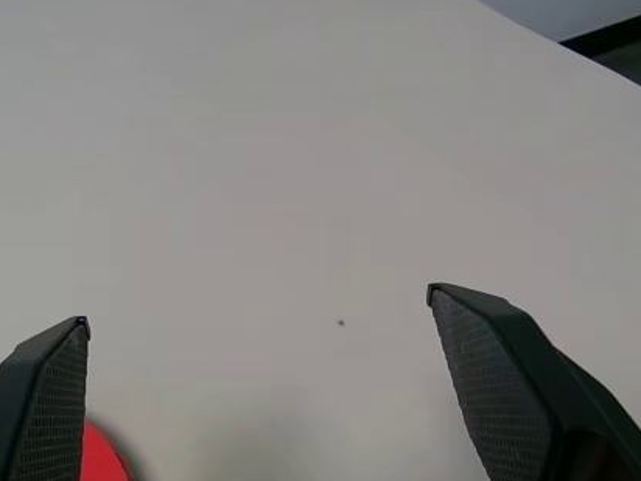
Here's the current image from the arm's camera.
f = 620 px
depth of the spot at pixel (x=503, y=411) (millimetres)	101
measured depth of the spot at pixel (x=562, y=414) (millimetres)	86
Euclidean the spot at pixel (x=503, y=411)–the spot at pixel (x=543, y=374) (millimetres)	11
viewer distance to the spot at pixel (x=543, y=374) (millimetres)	94
